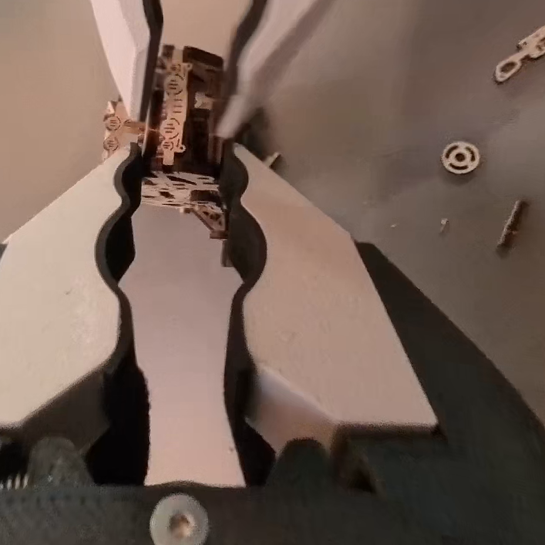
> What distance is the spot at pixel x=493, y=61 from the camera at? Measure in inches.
Roughly 7.9 inches.
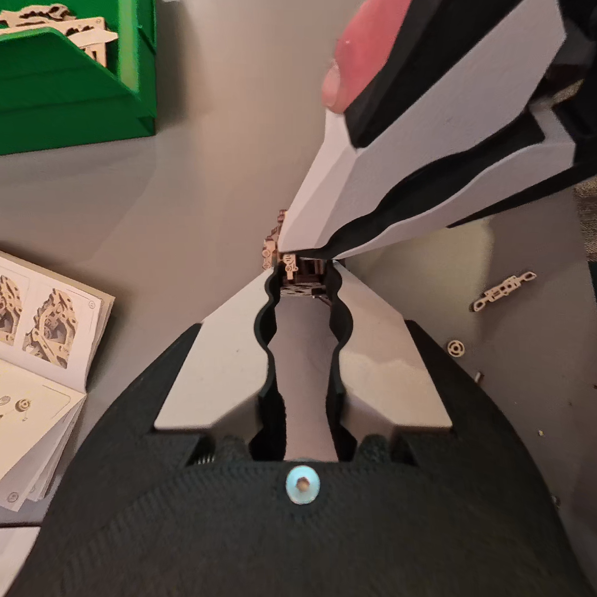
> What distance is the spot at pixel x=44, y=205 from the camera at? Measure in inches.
Roughly 10.2 inches.
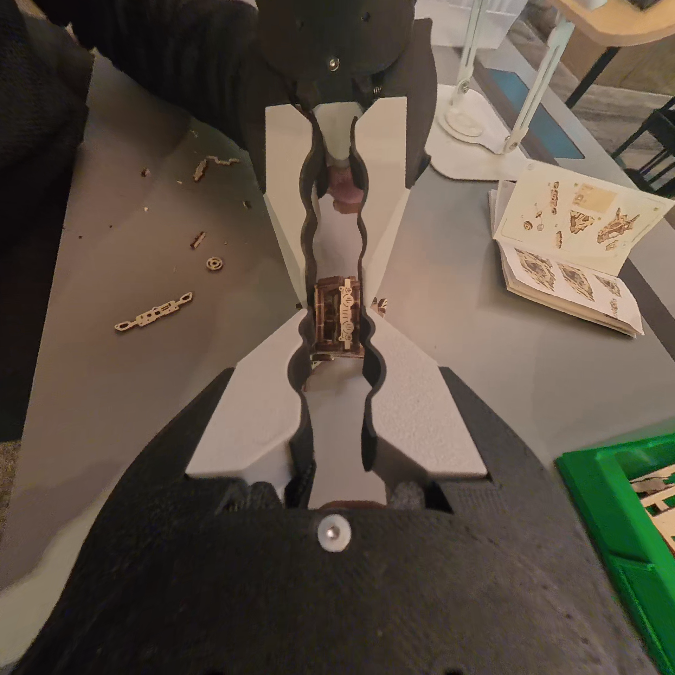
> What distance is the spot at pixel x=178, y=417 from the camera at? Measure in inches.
Roughly 3.0 inches.
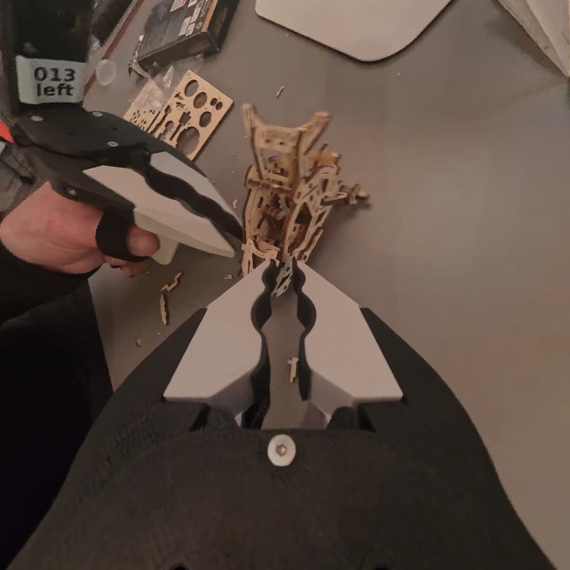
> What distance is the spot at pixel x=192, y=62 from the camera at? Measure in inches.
Roughly 12.2 inches.
